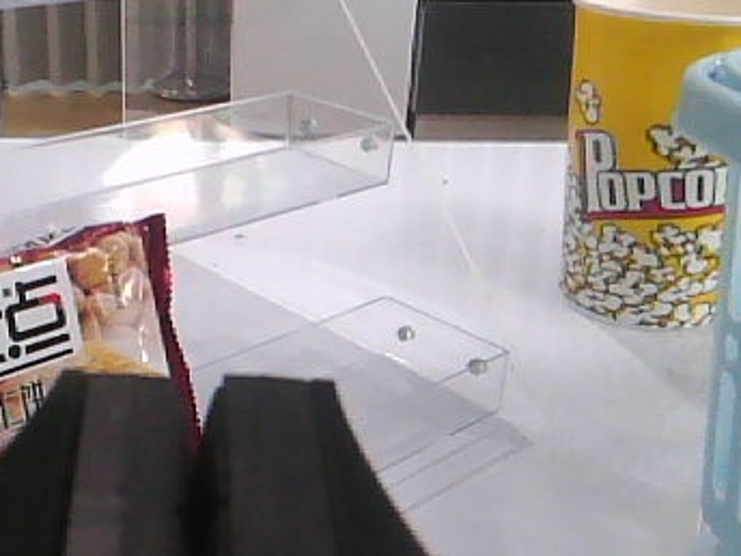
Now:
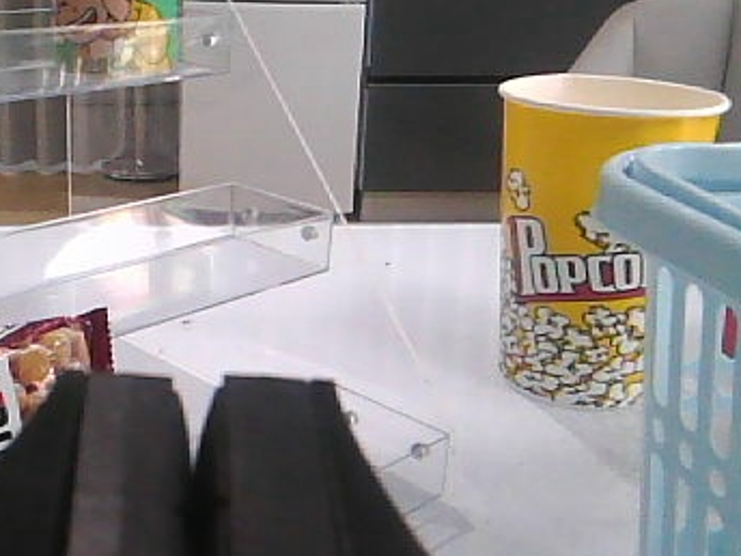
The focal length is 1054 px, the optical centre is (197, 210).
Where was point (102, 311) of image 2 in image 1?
[160, 217]
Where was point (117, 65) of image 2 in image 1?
out of view
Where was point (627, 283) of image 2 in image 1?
[699, 200]
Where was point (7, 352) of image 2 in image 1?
[65, 255]
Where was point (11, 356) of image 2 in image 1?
[69, 259]
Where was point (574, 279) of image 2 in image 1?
[642, 195]
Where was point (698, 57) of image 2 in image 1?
out of view
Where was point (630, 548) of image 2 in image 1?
[691, 467]
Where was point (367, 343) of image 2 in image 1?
[423, 259]
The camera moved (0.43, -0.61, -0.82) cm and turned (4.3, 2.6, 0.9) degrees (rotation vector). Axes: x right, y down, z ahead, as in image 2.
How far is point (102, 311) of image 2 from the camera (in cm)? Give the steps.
Match in image 1: (160, 217)
Lens distortion: small
With the camera's turn undone = (160, 217) rotated by (-4.3, -2.6, -0.9) degrees = (113, 297)
Disparity in y = 297 − 311 = -14 px
Pixels from centre = 297 − 210 = 87 px
Depth = (focal length × move down − pixels from centre × move ahead) ÷ disparity = (1054 × (-0.61) − 87 × (-0.82)) ÷ (-14) = (-642.94 − (-71.34)) ÷ (-14) = -571.6 ÷ (-14) = 40.8 cm
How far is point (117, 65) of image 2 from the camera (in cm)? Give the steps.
Match in image 1: out of view, so can't triangulate
Depth by eye ≈ 51.7 cm
